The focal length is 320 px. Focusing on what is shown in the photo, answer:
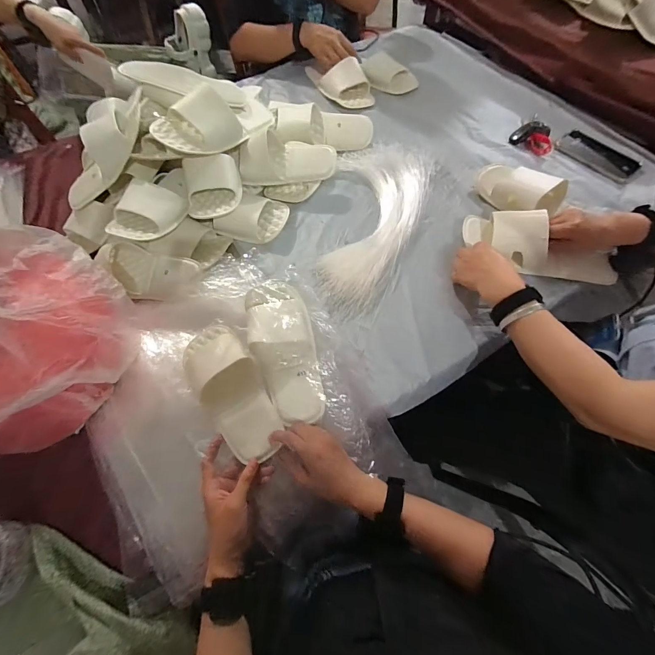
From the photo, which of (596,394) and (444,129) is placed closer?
(596,394)

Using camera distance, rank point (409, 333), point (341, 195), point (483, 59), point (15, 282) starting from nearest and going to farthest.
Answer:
point (15, 282), point (409, 333), point (341, 195), point (483, 59)

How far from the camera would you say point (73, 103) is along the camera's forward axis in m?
0.957

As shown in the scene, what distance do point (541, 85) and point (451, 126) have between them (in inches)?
9.60

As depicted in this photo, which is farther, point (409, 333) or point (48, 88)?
point (48, 88)

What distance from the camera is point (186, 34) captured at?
0.916 metres

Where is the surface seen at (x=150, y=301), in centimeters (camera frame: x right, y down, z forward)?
(-32.1, -4.8, 57.3)

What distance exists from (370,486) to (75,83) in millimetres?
1325

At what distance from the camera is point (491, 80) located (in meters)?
0.805

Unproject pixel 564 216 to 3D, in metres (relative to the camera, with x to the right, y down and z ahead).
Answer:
(0.400, -0.189, 0.547)

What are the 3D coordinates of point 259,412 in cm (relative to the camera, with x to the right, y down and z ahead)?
(-10.2, 12.5, 48.1)

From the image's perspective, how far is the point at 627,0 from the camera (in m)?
0.691

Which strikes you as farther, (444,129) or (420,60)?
(420,60)

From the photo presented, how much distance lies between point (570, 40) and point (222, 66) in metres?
1.730

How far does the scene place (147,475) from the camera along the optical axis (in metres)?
0.443

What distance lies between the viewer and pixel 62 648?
0.473 m

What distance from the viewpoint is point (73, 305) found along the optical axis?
15.70 inches

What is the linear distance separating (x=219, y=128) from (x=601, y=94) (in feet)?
2.670

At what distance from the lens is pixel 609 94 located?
0.686 m

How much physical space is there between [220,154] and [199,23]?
0.669 meters

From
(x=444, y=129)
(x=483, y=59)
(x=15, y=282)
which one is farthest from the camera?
(x=483, y=59)

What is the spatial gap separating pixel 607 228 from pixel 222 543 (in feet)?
2.348

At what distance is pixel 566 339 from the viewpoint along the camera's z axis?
425mm
